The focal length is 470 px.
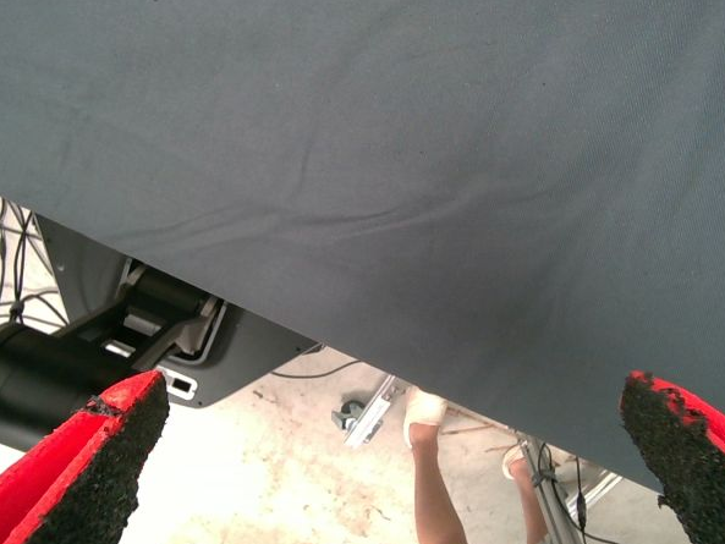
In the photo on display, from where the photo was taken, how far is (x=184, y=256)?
0.270 m

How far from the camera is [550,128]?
0.233 metres

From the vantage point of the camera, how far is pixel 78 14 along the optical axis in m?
0.218

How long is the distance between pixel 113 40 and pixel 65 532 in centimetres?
23.1

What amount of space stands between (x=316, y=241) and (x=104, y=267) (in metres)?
0.817

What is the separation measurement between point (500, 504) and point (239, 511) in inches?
31.69

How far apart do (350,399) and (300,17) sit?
1.236 metres

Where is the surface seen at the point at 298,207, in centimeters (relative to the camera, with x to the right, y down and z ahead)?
(-3.5, -3.5, 25.6)

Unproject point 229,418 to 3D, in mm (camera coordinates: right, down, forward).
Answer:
(-384, 422, 1352)

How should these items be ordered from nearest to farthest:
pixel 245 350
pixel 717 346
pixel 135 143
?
pixel 135 143
pixel 717 346
pixel 245 350

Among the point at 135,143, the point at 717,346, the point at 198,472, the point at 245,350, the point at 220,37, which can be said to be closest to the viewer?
the point at 220,37

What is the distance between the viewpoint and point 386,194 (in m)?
0.252

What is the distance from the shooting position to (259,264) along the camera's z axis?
0.888 ft

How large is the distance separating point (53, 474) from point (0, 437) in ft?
1.845

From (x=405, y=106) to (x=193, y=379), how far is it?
0.905m

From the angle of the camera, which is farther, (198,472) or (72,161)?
(198,472)

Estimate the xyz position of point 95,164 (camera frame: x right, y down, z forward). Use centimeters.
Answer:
(-14.3, -5.8, 24.8)

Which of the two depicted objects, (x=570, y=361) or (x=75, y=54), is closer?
(x=75, y=54)

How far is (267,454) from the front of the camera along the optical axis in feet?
4.572

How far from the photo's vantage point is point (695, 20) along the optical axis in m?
0.209

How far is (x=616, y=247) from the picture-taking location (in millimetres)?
258

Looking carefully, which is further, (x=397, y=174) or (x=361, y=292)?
(x=361, y=292)

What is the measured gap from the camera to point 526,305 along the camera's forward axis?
0.900 ft
